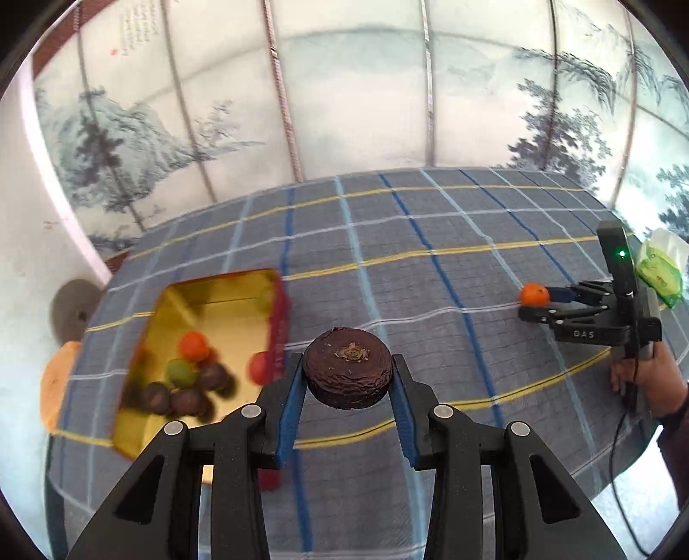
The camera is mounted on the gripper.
To group a napkin with the green fruit at [180, 372], which side of the photo, right or left, should it be placed on? left
In a depth image where larger numbers mean farther from the camera, which would have the larger value, the dark brown fruit at [348, 364] or the green fruit at [180, 372]? the green fruit
If this photo were printed as a transparency, would the green fruit at [180, 372] appear on the left or right when viewed face-up? left
